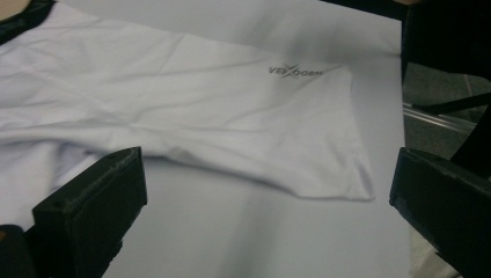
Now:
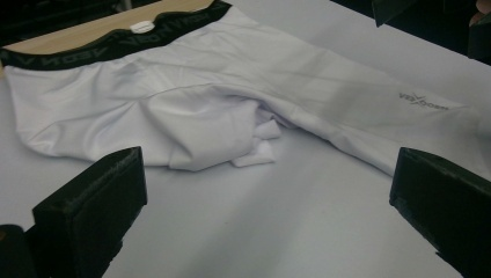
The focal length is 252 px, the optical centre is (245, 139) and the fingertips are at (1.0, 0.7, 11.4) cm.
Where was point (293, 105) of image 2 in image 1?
[111, 130]
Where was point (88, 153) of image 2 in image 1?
out of view
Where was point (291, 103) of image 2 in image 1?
[110, 127]
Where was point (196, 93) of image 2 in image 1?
out of view
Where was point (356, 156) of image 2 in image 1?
[204, 167]
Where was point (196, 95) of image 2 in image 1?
out of view
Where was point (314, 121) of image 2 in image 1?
[140, 140]
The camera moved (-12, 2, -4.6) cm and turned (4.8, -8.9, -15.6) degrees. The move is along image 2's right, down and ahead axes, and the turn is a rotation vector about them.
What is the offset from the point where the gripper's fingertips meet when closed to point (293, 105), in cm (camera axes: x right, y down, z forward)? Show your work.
Match in image 1: (111, 130)
Lens distortion: small
With the camera's turn undone = (111, 130) rotated by (-4.8, 8.9, 15.6) degrees = (162, 123)
Shift in x = 162 - 293 = -131 px
Pixels from centre = 162 - 245 = -83 px
Depth = (focal length * move right - pixels from centre * move ahead) / shift = (252 * (-12) - (-83) * (-4.6)) / (-131) = (-3024 - 381.8) / (-131) = -3405.8 / (-131) = 26.0 cm
Right of the camera = (x - centre x) * depth / focal length = (293 - 245) * 26.0 / 252 = 5.0 cm
Down from the camera = (y - centre y) * depth / focal length = (105 - 139) * 26.0 / 252 = -3.5 cm
Offset = (right, down, depth) - fingertips = (5.0, -3.5, 26.0) - (1.0, 0.7, 11.4) = (4.0, -4.2, 14.6) cm
Between the fingers? no
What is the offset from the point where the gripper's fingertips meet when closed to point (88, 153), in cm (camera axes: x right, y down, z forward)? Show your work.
Match in image 1: out of view, so can't triangulate
Depth by eye ≈ 21.8 cm
Right of the camera = (x - centre x) * depth / focal length = (88 - 245) * 21.8 / 252 = -13.6 cm
Down from the camera = (y - centre y) * depth / focal length = (153 - 139) * 21.8 / 252 = 1.2 cm
Offset = (right, down, depth) - fingertips = (-13.6, 1.2, 21.8) - (1.0, 0.7, 11.4) = (-14.6, 0.5, 10.4) cm
Between the fingers? no
